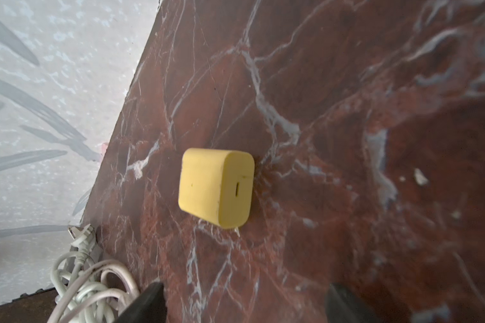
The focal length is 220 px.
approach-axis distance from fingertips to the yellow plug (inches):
1.7
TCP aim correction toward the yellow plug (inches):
0.7 left, 1.2 up
